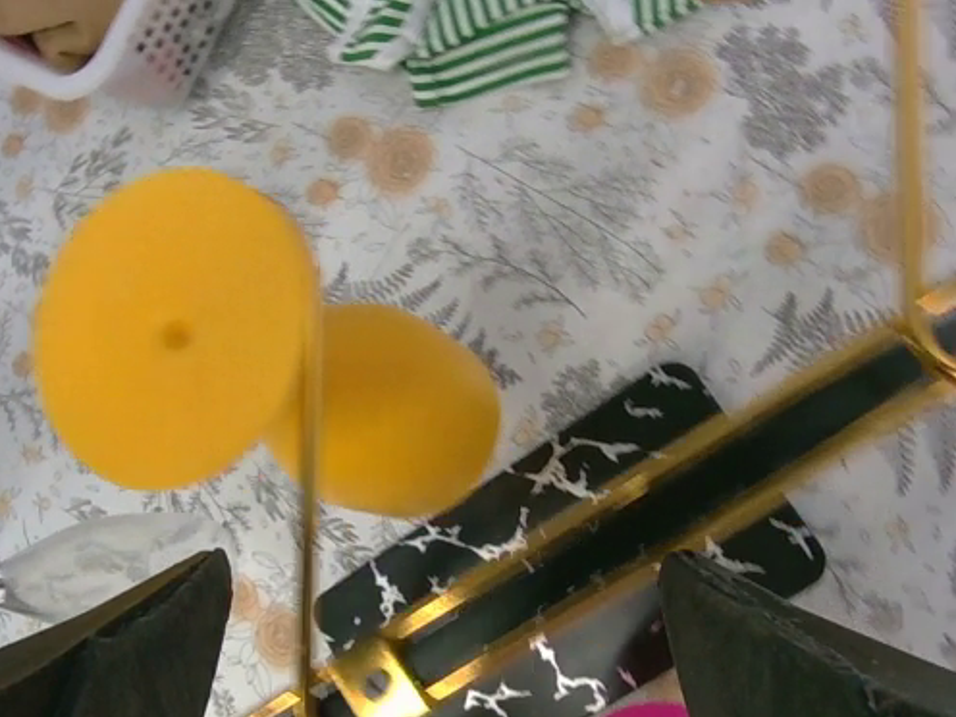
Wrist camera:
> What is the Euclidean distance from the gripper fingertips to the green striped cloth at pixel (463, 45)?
40.2 centimeters.
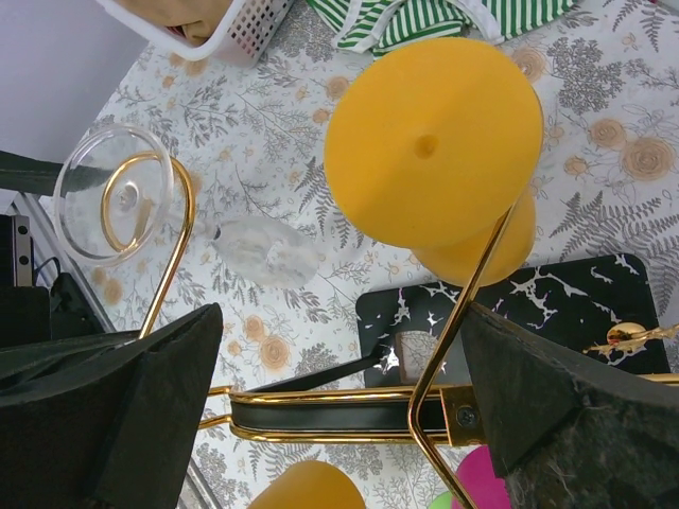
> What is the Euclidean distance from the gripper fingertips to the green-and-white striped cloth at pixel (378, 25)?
42.0 centimeters.
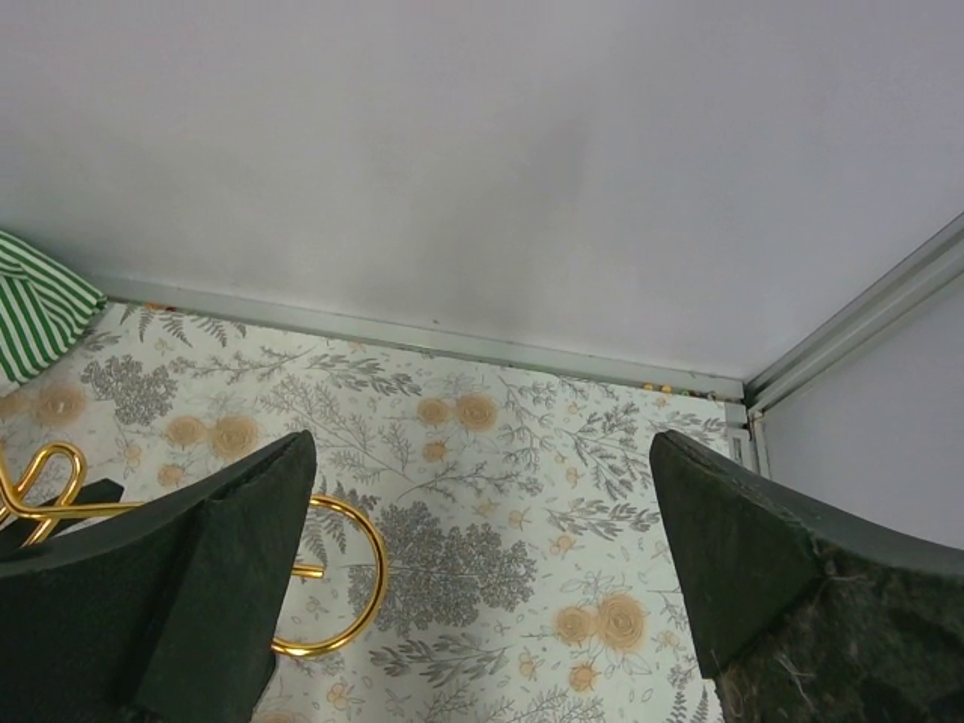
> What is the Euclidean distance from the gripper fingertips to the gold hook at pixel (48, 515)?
16.2 centimeters.
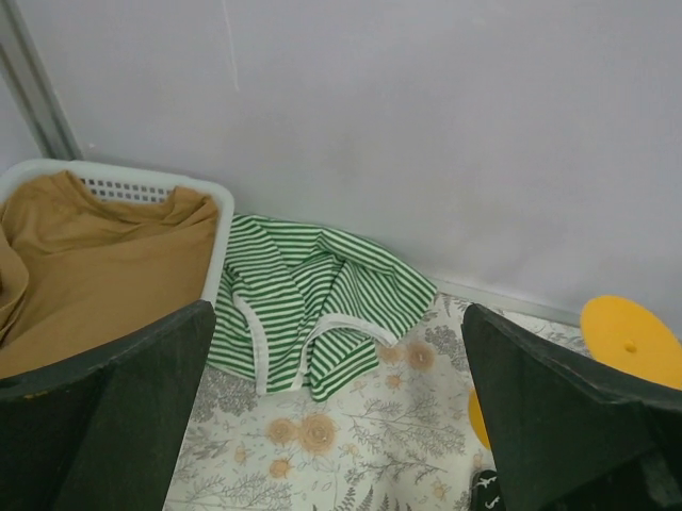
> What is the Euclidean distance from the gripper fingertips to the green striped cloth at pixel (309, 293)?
40.7 centimeters.
